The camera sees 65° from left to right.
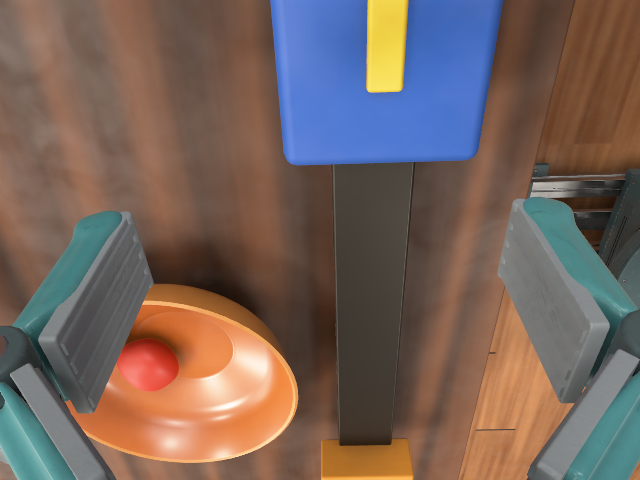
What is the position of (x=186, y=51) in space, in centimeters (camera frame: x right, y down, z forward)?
(-7.0, -9.8, 26.5)

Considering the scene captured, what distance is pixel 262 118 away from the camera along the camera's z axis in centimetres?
28.6

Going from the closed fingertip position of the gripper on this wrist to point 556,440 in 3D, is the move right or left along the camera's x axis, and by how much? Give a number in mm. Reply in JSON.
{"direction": "right", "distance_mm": 34}

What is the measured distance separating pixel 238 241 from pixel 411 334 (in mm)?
154

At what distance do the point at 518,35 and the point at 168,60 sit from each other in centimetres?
18.2

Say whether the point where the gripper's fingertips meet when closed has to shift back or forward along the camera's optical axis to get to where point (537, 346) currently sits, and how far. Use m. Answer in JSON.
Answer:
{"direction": "back", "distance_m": 0.021}

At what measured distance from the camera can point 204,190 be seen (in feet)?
1.03

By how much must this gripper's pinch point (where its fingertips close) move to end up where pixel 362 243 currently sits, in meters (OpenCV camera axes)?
(0.025, 0.002, 0.165)

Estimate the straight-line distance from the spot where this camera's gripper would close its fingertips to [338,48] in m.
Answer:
0.10

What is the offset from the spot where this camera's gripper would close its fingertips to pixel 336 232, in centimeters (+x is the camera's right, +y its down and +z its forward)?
(0.9, -0.5, 16.0)

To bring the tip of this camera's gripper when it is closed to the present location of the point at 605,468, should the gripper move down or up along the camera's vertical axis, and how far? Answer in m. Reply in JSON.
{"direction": "down", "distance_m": 0.034}

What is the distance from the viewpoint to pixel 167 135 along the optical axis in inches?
11.54

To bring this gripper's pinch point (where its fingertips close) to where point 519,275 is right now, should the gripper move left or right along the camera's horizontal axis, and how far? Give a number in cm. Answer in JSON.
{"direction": "right", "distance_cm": 4.8}

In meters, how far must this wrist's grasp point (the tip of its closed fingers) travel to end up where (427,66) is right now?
0.10

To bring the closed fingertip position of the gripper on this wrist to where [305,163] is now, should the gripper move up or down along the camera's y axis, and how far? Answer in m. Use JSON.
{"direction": "up", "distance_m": 0.035}

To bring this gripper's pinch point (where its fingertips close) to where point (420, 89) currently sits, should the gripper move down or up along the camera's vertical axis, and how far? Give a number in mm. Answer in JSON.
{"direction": "up", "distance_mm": 62}

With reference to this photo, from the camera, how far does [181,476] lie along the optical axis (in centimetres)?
52.1

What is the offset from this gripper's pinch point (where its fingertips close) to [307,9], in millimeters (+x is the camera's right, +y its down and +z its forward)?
(-5, -86, 52)

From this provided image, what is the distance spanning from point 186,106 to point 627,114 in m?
1.10

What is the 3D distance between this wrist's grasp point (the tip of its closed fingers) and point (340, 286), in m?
0.19
